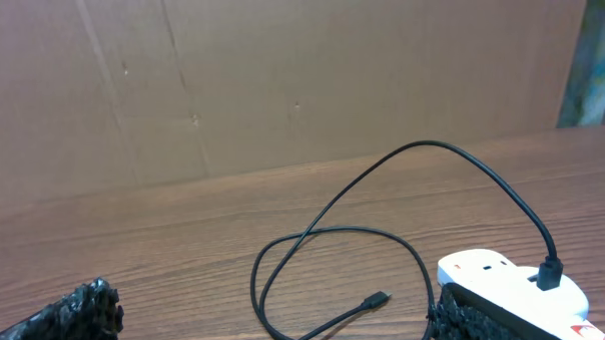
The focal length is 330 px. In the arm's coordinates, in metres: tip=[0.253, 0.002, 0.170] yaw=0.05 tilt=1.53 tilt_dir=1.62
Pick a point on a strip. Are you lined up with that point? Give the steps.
Strip: at (510, 284)
Spot straight below the gripper: below the image
Error right in the image: about 0.154 m
Error up in the image: about 0.112 m
Image right, in the arm's axes = (cos(yaw), sin(yaw)) = (cos(0.05), sin(0.05)) = (0.999, 0.050)
Image up, in the arm's axes = (-sin(yaw), cos(yaw)) = (-0.050, 0.999)
Move = error right * image right + error up * image up = 0.154 * (0.999, 0.050) + 0.112 * (-0.050, 0.999) = (0.148, 0.120) m
Goal = tip + move = (0.253, 0.002) + (0.148, 0.120) = (0.401, 0.122) m
Distance to move = sqrt(0.148^2 + 0.120^2) = 0.191 m
Lined up (within 0.02 m)? 0.191 >= 0.02, so no
